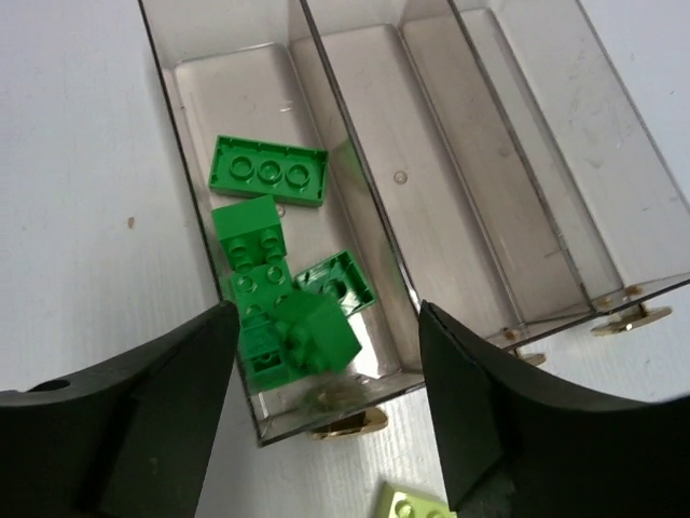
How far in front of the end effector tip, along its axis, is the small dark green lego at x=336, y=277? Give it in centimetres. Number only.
5.3
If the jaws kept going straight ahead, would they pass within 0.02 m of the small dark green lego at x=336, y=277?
no
